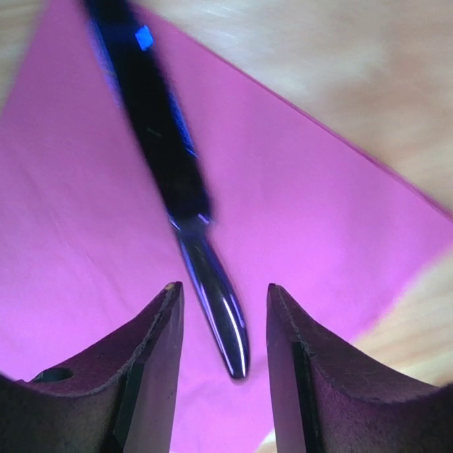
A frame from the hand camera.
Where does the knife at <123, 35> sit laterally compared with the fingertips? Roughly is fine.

To be in line with the knife at <123, 35>, the fingertips should slide 3 cm to the left.

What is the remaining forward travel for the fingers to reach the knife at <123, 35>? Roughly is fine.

Along the gripper's pointing direction, the knife at <123, 35> lies ahead of the fingertips by 6 cm.

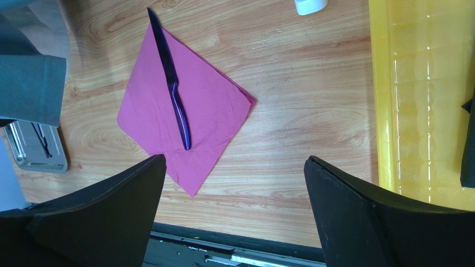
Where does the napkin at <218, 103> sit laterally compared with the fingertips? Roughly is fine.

To be in line with the napkin at <218, 103>, the fingertips should slide 2 cm to the left.

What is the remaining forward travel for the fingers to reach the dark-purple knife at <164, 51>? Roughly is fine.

Along the gripper's pointing direction, the dark-purple knife at <164, 51> lies ahead of the fingertips by 23 cm.

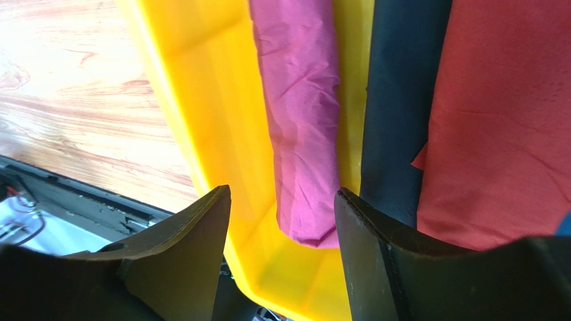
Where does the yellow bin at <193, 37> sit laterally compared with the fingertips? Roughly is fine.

To be in line with the yellow bin at <193, 37>, the fingertips should slide 4 cm to the left.

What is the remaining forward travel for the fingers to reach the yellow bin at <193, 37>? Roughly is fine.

Along the gripper's pointing direction, the yellow bin at <193, 37> lies ahead of the fingertips by 3 cm.

